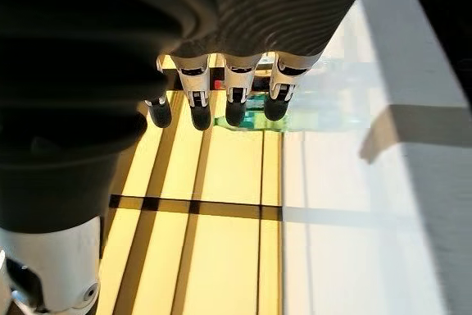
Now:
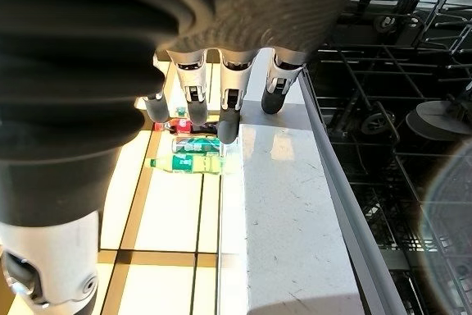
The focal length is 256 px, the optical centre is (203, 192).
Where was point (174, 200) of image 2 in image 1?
[236, 158]
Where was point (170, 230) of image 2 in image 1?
[233, 186]
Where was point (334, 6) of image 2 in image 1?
on the gripper
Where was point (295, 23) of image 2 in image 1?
on the gripper
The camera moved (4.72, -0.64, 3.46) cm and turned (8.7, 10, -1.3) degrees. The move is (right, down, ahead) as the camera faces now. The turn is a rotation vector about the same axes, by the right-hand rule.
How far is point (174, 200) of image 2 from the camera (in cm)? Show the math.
Match in image 1: (236, 158)
Lens distortion: small
Without the rotation = (236, 158) rotated by (-8.7, -10, 1.3) degrees = (191, 198)
Shift in x = 191 - 174 = 17 px
Pixels from centre = 191 - 203 = -12 px
Depth = (focal length × move right - pixels from centre × move ahead) / shift = (256 × 4.72 - (-12) × 3.46) / 17 = (1208.32 - (-41.52)) / 17 = 1249.84 / 17 = 73.5 cm
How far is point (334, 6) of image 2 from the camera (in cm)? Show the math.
Match in image 1: it moves with the camera, so can't triangulate
Depth by eye ≈ 6.1 cm
